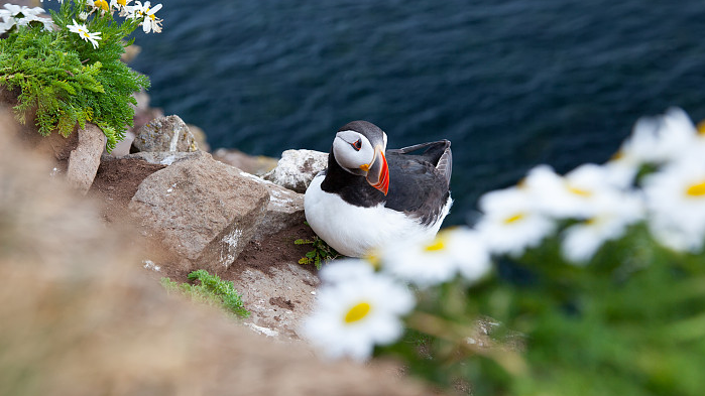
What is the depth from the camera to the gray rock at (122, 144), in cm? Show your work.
Edge pixels: (131, 131), (114, 157)
True size across the view ~ 29.7 cm
Size in pixels = sqrt((131 - 114)**2 + (157 - 131)**2) = 31 px
Focal length ~ 720 px
Distance = focal length * true size / size in pixels = 720 * 29.7 / 31 = 689.8 cm
